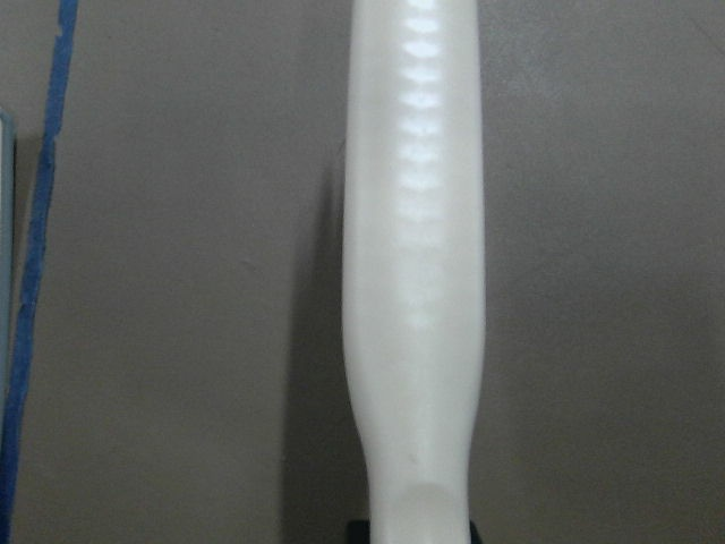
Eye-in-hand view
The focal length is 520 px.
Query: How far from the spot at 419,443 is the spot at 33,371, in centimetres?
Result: 21.6 cm.
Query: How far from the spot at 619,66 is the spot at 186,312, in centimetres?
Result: 25.0 cm.
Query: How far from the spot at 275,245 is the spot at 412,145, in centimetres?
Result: 13.2 cm.
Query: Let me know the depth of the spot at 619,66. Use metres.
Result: 0.267 m.
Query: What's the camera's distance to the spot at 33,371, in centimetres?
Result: 25.5 cm.
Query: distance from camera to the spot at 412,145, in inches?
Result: 5.6 in.
